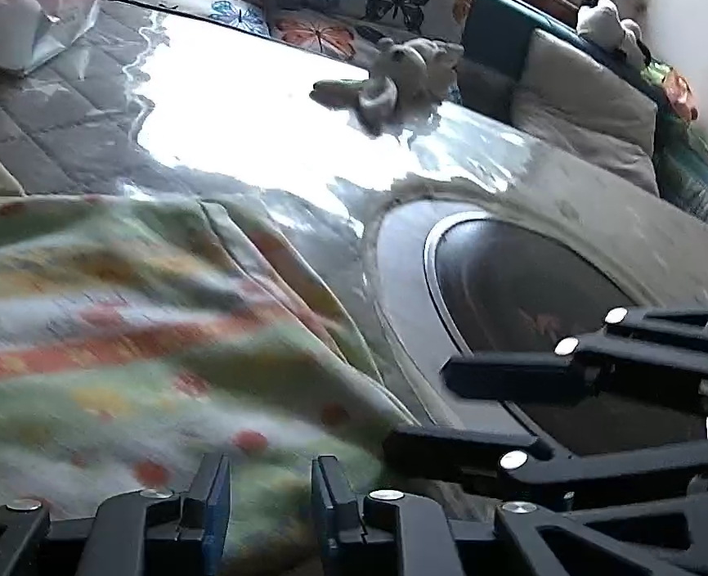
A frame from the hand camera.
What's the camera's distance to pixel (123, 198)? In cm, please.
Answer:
23.9
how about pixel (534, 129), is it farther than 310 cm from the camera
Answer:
no
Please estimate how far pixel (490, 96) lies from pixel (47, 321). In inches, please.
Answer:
75.2
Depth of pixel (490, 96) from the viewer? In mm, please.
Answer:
1892
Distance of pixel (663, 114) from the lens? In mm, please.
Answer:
2050
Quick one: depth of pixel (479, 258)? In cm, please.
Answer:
38.6
